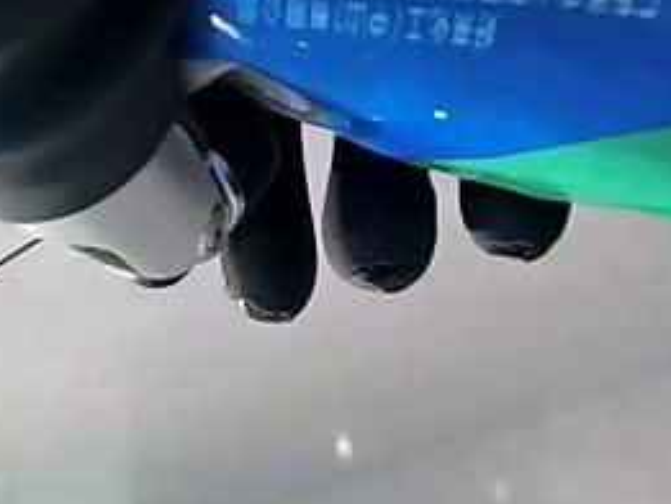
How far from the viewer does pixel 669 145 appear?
91mm

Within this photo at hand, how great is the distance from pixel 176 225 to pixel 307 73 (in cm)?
3.4

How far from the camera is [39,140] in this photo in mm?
83

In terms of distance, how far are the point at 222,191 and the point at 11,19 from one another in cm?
5.8

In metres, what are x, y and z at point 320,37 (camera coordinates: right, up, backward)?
(-0.002, 0.025, -0.093)

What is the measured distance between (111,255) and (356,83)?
0.047 m

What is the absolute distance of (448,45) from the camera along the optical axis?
92 millimetres

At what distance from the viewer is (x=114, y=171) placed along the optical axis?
3.78 inches

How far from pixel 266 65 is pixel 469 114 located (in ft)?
0.081

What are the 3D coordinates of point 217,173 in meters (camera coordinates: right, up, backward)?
(-0.018, 0.012, -0.120)

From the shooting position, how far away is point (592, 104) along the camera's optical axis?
0.091 m

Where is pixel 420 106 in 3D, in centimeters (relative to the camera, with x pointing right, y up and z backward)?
(1.0, 1.7, -9.5)

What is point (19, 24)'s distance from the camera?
0.069 metres

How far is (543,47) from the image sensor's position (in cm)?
9.0

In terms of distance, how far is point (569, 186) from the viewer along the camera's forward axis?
97mm

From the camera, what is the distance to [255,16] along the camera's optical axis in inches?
3.68
